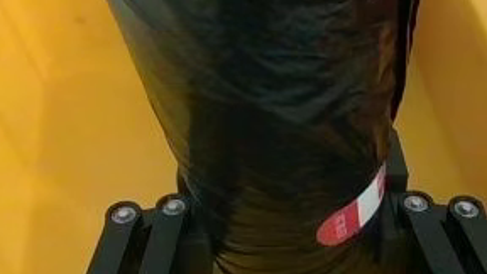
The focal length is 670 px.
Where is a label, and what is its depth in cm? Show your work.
Pixel: (354, 213)
Opposite edges: (322, 244), (384, 187)
Apparent size = √((384 - 322)² + (244 - 187)²) = 84 px
Real size ≈ 1.8 cm
Distance from the camera = focal length × real size / apparent size = 670 × 1.8 / 84 = 14.4 cm
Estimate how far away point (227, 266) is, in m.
0.151
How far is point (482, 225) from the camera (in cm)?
14.5
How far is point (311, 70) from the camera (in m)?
0.103
